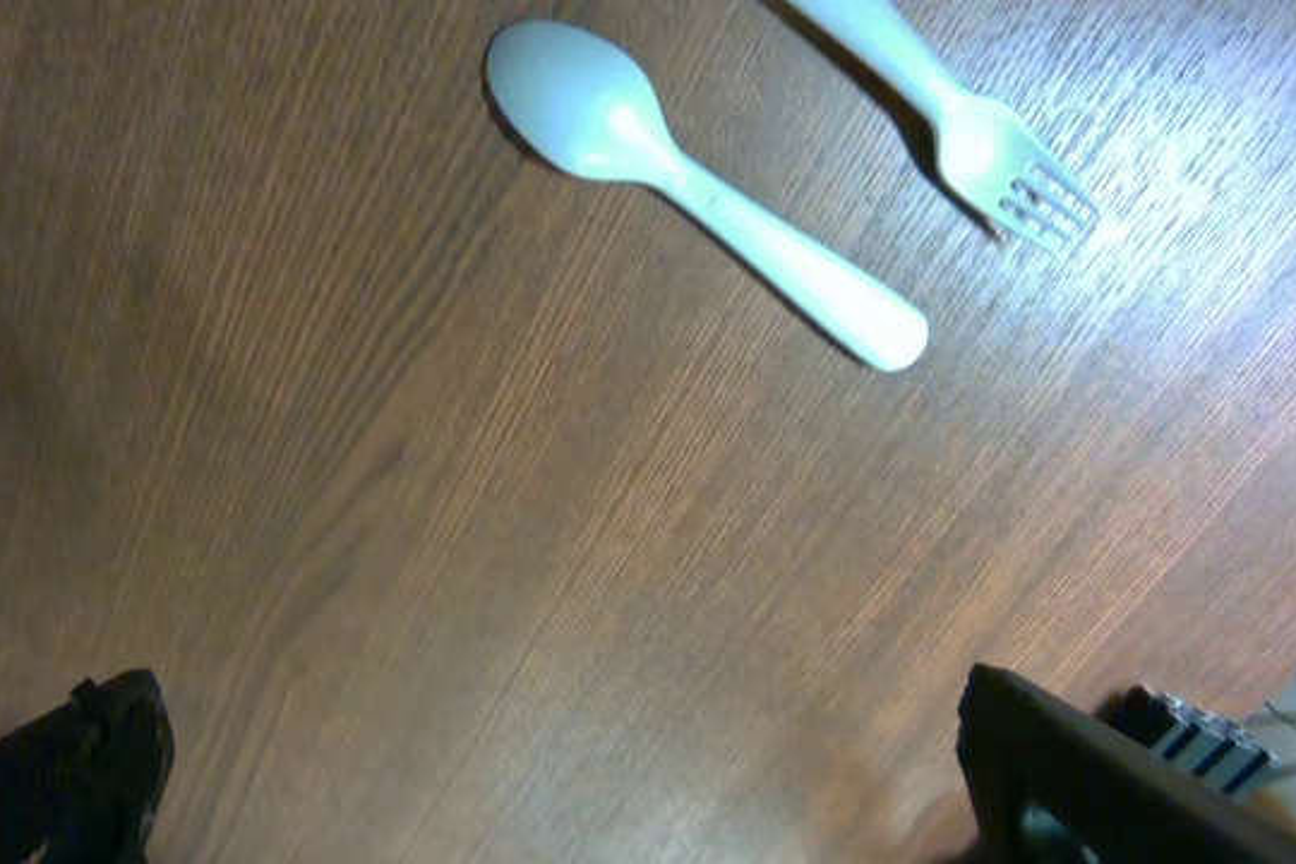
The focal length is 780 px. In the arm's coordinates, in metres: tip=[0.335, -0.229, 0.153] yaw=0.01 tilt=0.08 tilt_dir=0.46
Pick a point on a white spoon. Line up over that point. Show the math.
White spoon: at (577, 97)
Spot straight below the gripper: (509, 342)
Offset right in the picture ≈ 0.019 m
Offset up in the picture ≈ 0.071 m
Picture right, in the arm's axes = (cos(yaw), sin(yaw)) = (cos(0.01), sin(0.01)) = (1.000, 0.010)
Picture up, in the arm's axes = (-sin(yaw), cos(yaw)) = (-0.010, 1.000)
Move = offset right × picture right + offset up × picture up = 0.019 × (1.000, 0.010) + 0.071 × (-0.010, 1.000) = (0.018, 0.071) m
Target = tip + move = (0.335, -0.229) + (0.018, 0.071) = (0.353, -0.158) m
Length of the move = √(0.018² + 0.071²) = 0.073 m
Lined up before moving (within 0.02 m)? 0.073 ≥ 0.02, so no
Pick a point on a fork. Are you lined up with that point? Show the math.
Fork: at (1002, 171)
Spot straight below the gripper: (509, 342)
Offset right in the picture ≈ 0.145 m
Offset up in the picture ≈ 0.053 m
Picture right, in the arm's axes = (cos(yaw), sin(yaw)) = (cos(0.01), sin(0.01)) = (1.000, 0.010)
Picture up, in the arm's axes = (-sin(yaw), cos(yaw)) = (-0.010, 1.000)
Move = offset right × picture right + offset up × picture up = 0.145 × (1.000, 0.010) + 0.053 × (-0.010, 1.000) = (0.144, 0.054) m
Target = tip + move = (0.335, -0.229) + (0.144, 0.054) = (0.479, -0.175) m
Length of the move = √(0.144² + 0.054²) = 0.154 m
Lined up (within 0.02 m)? 0.154 ≥ 0.02, so no
